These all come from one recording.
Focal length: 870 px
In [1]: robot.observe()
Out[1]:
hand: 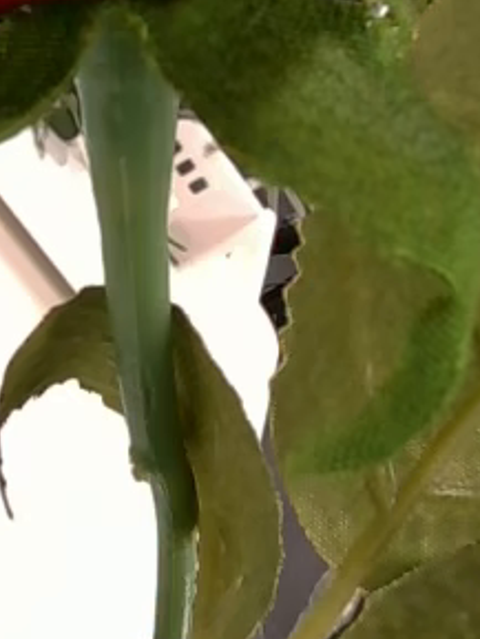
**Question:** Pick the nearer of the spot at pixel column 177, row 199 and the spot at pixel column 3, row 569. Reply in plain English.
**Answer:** Looks like the spot at pixel column 3, row 569.

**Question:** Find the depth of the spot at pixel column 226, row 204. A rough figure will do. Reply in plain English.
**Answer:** I'd estimate 95 cm.

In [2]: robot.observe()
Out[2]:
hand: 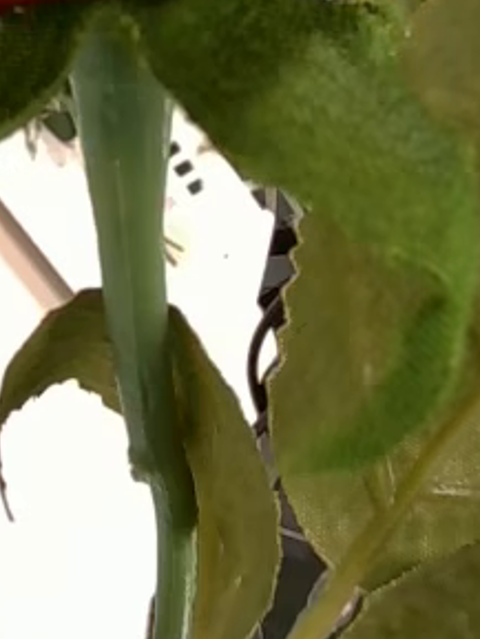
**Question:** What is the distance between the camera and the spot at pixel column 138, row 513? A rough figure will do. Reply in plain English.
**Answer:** 71 cm, roughly.

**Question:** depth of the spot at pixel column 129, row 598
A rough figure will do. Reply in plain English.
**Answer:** 66 cm.

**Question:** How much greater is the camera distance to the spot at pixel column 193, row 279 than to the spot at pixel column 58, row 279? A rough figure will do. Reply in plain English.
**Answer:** Close to 15 cm.

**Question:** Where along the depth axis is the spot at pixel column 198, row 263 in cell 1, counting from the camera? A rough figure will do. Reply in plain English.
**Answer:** 95 cm.

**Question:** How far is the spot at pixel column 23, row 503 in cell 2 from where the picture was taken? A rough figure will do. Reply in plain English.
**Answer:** Roughly 60 cm.

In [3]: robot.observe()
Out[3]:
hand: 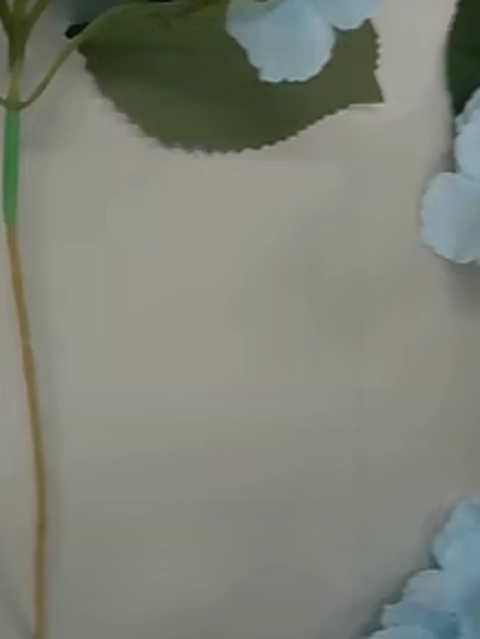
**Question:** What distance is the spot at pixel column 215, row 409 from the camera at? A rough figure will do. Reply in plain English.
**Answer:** Roughly 30 cm from the viewpoint.

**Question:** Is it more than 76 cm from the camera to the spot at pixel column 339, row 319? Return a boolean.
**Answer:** False

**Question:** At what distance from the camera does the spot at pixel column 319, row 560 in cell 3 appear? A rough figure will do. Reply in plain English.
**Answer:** Roughly 33 cm.

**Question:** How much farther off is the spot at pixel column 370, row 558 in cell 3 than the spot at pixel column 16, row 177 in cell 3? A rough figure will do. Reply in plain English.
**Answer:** That's about 8 cm.

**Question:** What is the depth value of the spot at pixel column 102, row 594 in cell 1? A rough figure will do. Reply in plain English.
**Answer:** The depth is 63 cm.

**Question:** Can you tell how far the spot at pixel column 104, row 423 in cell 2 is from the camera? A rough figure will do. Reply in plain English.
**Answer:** That's 73 cm.

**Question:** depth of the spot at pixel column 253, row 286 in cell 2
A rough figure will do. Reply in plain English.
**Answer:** About 83 cm.

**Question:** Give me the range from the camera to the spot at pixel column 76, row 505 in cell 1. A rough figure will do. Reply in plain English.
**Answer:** 65 cm or so.

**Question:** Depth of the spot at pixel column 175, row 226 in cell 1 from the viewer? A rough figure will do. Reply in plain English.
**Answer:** The spot at pixel column 175, row 226 in cell 1 sits about 97 cm away.

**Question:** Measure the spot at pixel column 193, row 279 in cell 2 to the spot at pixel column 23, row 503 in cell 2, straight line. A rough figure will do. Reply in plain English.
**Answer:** That's roughly 37 cm.

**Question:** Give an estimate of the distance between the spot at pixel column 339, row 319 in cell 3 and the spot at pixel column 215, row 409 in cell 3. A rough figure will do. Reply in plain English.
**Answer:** Straight line: 6 cm.

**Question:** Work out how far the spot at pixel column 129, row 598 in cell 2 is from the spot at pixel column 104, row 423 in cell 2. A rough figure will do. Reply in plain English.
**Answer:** 14 cm or so.

